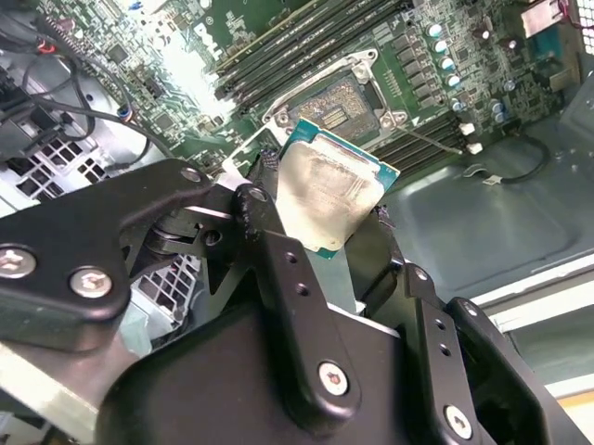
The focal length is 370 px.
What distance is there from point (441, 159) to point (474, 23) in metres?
0.106

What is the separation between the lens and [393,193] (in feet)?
1.116

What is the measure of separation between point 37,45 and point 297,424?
32.0 centimetres

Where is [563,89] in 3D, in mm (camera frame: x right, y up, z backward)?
(200, 98, -271)

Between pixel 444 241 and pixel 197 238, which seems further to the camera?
pixel 444 241

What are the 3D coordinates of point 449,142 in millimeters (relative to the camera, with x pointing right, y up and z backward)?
(130, 66, -309)

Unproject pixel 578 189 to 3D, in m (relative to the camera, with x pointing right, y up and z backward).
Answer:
(0.184, 0.020, -0.236)

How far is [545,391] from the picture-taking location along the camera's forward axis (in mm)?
89

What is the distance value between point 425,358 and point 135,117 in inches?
11.81

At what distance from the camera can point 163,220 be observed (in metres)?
0.098

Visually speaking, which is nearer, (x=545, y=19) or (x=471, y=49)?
(x=545, y=19)

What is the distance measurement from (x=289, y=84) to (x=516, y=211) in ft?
0.622

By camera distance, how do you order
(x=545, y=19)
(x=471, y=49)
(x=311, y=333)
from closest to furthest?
(x=311, y=333), (x=545, y=19), (x=471, y=49)

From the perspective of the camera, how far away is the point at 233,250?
111 mm

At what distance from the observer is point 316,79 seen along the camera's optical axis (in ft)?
0.927

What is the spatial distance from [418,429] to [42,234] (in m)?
0.075

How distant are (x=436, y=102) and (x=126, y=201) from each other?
0.898 feet

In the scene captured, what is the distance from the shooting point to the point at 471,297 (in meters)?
0.213

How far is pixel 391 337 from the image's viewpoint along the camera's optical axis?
9.0cm

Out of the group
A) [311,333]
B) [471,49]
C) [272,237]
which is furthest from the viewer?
[471,49]

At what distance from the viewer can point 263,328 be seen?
7.3 cm

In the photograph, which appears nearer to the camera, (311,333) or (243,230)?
(311,333)

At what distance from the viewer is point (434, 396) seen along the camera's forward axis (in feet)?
0.227
